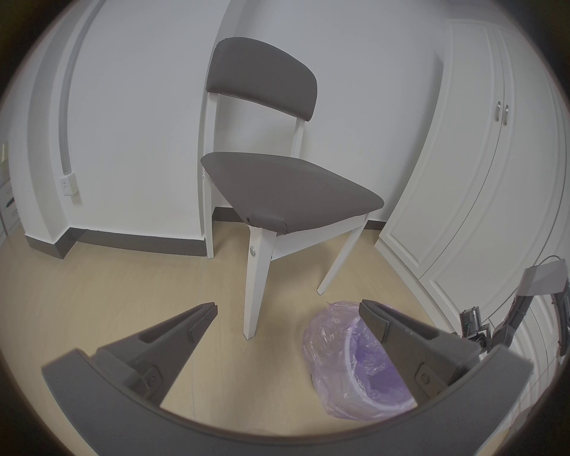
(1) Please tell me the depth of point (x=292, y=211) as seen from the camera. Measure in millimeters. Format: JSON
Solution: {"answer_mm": 172}
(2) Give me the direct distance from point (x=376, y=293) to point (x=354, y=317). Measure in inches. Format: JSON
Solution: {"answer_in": 19.3}
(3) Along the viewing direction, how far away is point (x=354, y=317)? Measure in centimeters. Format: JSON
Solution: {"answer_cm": 28.2}
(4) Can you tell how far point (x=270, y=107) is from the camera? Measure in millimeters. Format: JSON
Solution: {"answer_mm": 417}
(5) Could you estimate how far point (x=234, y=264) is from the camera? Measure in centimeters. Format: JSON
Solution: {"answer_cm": 62.7}
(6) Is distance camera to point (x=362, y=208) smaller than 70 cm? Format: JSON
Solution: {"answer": true}
